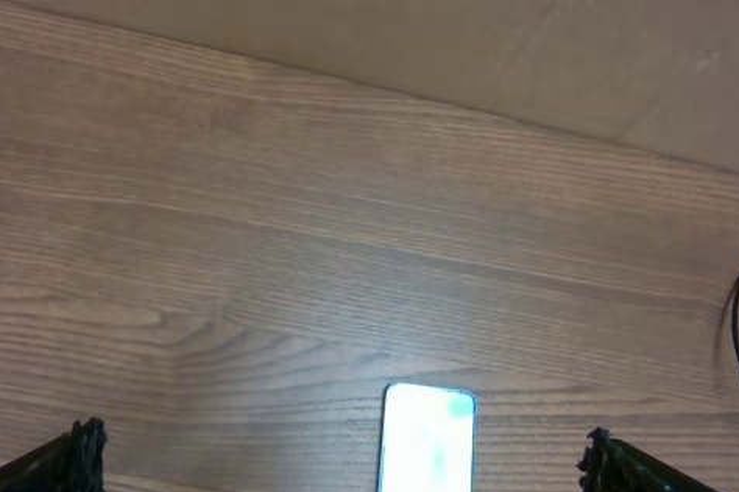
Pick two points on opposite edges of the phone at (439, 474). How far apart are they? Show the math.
Real size ≈ 7.4 cm
Endpoints: (379, 470), (472, 477)
Size in the image = √((472 - 379)² + (477 - 470)²) = 93 px
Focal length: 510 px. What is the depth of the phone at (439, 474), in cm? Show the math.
Depth = focal length · real size / size in the image = 510 · 7.4 / 93 = 40.6 cm
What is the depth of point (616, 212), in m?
0.497
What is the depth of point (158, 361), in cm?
39.0
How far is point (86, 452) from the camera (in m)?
0.091
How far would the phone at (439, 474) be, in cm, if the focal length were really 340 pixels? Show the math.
Depth = focal length · real size / size in the image = 340 · 7.4 / 93 = 27.1 cm
